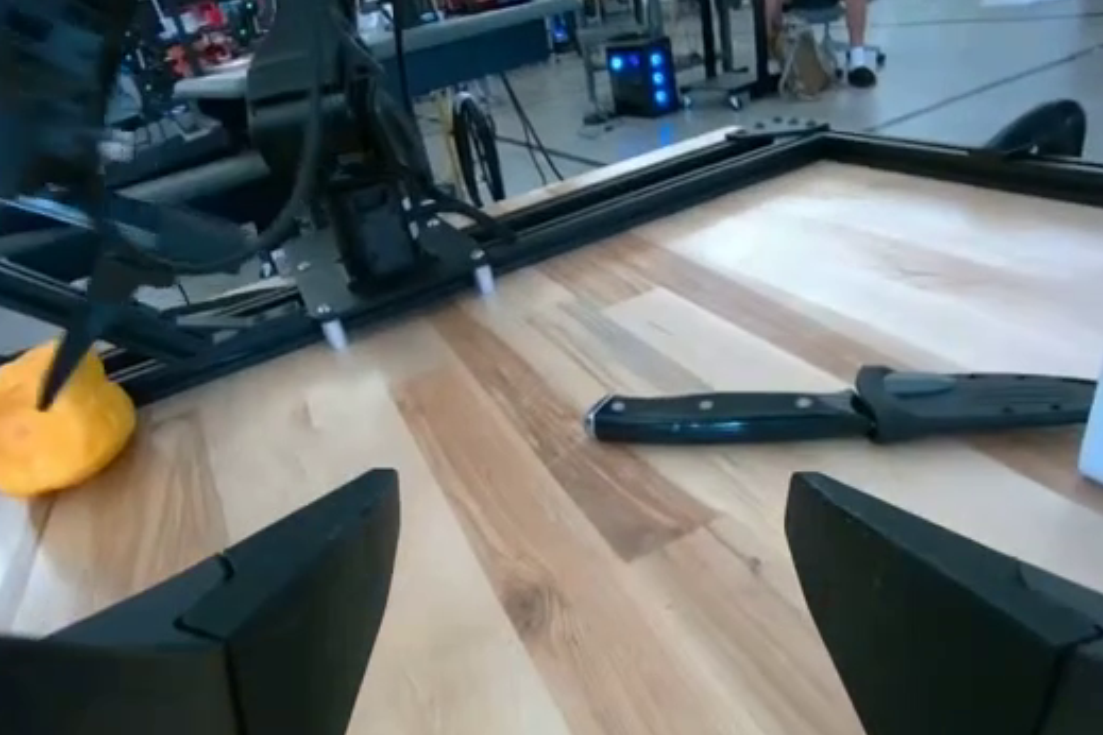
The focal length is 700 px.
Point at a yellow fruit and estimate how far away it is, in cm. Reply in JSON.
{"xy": [39, 428], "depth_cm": 34.1}
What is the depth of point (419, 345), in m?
0.421
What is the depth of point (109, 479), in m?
0.362
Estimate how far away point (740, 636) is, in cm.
20.2
